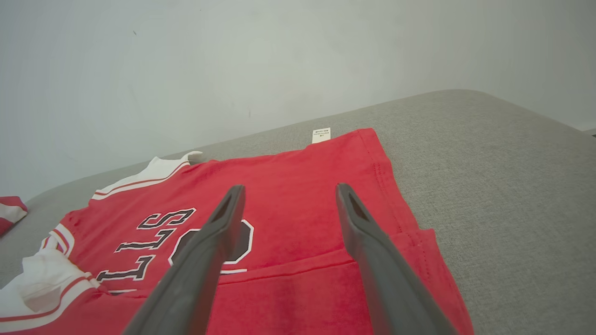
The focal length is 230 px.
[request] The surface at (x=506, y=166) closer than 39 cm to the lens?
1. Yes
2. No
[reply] 1
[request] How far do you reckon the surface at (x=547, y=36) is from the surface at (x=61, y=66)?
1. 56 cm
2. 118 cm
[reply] 2
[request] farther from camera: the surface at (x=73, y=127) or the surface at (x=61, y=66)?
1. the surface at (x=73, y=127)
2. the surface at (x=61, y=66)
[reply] 1
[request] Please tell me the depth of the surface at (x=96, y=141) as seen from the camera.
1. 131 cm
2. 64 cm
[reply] 2
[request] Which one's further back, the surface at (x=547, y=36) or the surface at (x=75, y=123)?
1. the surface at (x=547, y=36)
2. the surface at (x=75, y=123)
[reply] 2
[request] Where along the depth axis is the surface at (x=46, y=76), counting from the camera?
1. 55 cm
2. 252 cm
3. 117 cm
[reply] 1
